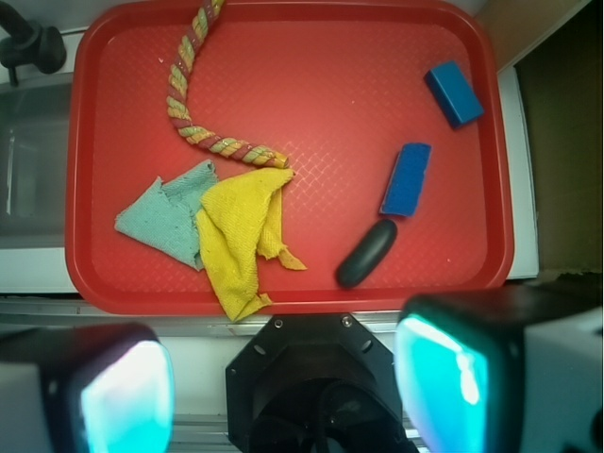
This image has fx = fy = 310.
estimated depth of the block: 28.4 cm.
estimated width of the block: 3.5 cm.
the tray range from camera: 27.9 cm.
